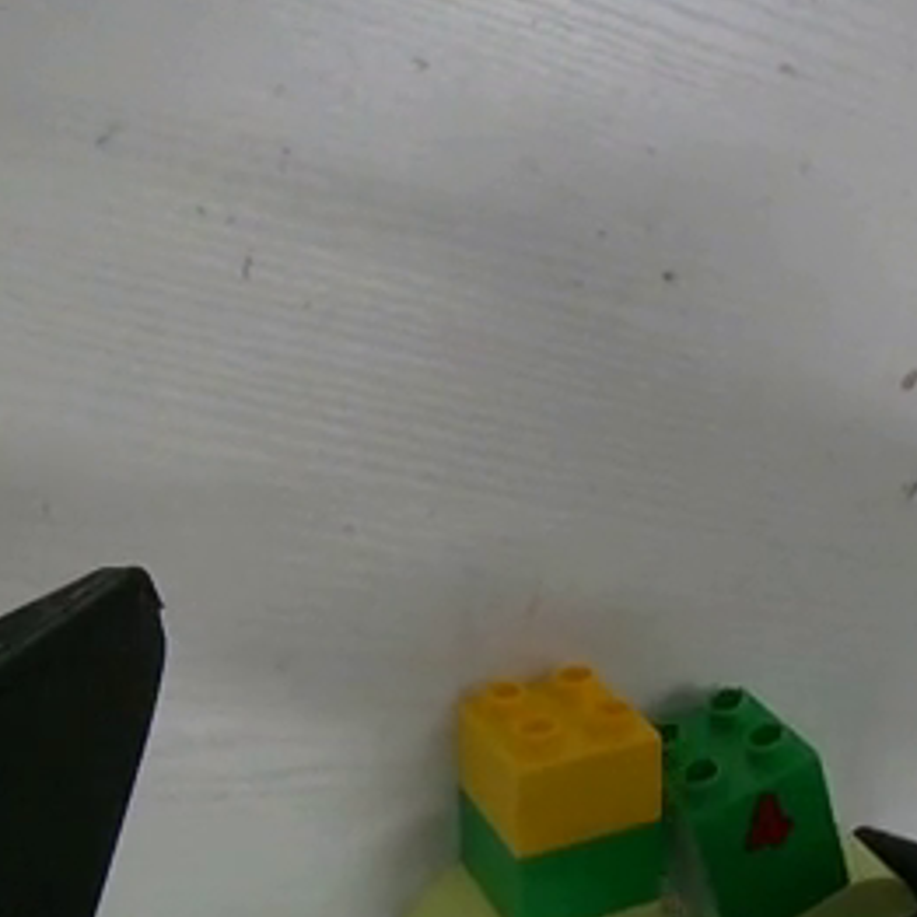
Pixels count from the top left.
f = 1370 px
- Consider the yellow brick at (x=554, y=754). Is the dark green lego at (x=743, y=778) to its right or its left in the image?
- right
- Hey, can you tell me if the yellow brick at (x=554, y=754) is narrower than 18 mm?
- no
